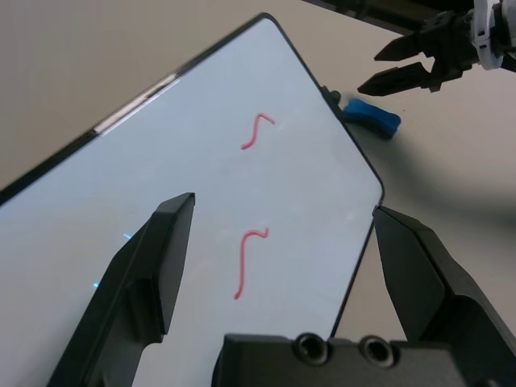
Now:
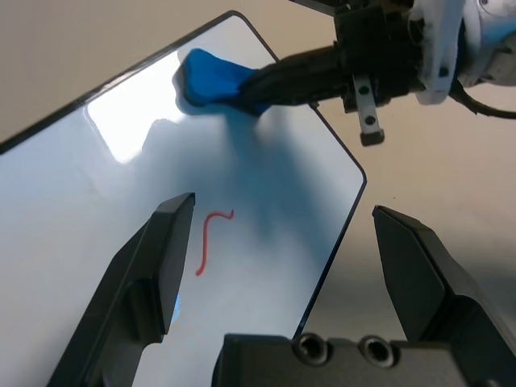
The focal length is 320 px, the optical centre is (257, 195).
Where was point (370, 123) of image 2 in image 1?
moved
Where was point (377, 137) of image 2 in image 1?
moved
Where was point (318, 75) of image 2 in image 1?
moved
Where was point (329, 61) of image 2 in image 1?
moved
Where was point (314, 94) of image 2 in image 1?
moved
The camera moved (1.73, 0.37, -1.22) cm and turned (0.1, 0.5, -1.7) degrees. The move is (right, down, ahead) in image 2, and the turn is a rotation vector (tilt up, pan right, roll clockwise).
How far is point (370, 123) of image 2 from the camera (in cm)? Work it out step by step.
Match in image 1: it moved, so can't triangulate
Estimated depth ≈ 20.2 cm
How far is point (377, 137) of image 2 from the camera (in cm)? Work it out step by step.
Match in image 1: it moved, so can't triangulate
Estimated depth ≈ 20.0 cm
